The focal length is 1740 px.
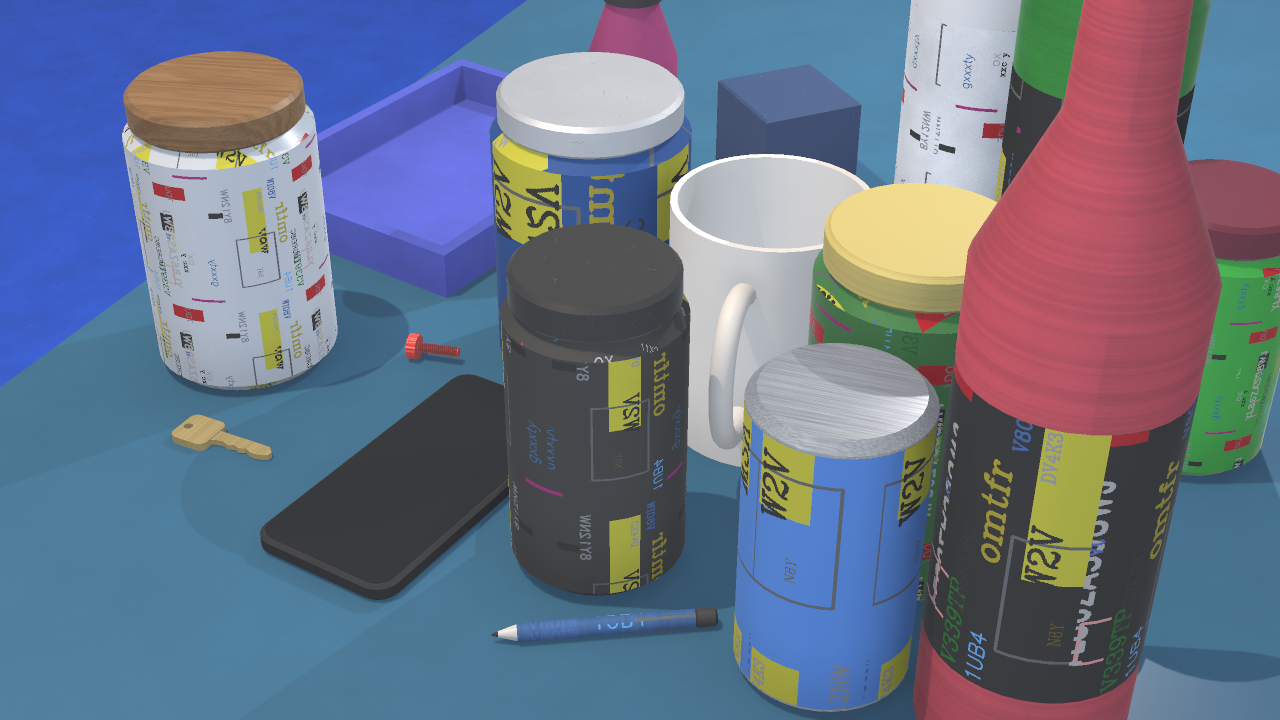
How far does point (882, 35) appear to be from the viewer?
45.36 inches

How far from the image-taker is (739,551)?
2.044ft

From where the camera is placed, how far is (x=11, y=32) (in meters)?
2.797

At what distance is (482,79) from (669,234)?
318mm

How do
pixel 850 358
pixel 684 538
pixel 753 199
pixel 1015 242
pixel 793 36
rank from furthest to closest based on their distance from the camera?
pixel 793 36
pixel 753 199
pixel 684 538
pixel 850 358
pixel 1015 242

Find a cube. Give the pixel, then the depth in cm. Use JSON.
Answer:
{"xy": [788, 117], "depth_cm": 91.6}

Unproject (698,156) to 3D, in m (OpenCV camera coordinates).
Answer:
(0.034, -0.117, 1.004)

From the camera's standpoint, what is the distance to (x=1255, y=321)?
2.305ft

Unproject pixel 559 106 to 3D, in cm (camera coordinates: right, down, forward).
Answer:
(-3.4, -10.8, 74.4)

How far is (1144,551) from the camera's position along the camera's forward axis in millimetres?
554

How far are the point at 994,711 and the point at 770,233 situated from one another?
10.66 inches

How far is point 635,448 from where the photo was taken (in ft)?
2.108

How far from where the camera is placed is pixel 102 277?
2.157m

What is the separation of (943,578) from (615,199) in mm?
239

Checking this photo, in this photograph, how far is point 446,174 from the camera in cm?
97.7

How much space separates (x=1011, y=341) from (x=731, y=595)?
20.9 centimetres

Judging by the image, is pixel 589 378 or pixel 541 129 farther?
pixel 541 129

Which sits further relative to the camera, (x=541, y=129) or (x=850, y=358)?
(x=541, y=129)
